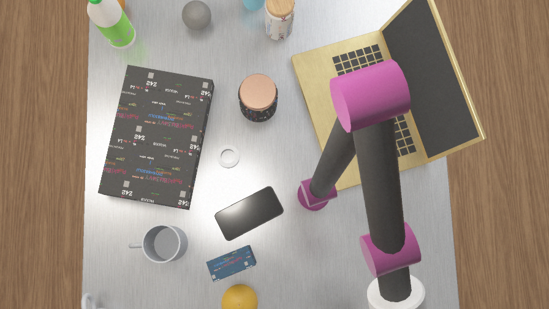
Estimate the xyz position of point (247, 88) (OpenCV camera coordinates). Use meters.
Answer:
(-0.056, -0.136, 1.100)

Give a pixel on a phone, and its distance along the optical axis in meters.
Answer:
(249, 213), 1.158 meters

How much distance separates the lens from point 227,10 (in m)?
1.245

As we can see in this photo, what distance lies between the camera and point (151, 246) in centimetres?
111.9

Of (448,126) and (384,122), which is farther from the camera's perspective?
(448,126)

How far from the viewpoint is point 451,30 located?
2.040 metres

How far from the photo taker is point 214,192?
3.848 feet

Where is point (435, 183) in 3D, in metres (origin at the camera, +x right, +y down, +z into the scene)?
(0.359, 0.065, 1.186)

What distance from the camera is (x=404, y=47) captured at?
1156 mm

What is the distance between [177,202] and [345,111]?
706 millimetres

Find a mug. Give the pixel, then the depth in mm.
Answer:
[163,243], 1148 mm

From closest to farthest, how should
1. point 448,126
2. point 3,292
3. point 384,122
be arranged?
point 384,122 → point 448,126 → point 3,292

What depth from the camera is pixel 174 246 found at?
1148mm

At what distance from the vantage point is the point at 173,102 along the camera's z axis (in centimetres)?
115.3

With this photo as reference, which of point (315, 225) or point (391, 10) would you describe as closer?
point (315, 225)

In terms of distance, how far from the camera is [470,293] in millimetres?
1876

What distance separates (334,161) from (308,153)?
49.4 cm

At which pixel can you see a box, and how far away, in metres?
[231,263], 0.975 metres

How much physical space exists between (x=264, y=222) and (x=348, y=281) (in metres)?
0.222

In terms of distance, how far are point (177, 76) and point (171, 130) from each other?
0.397 ft
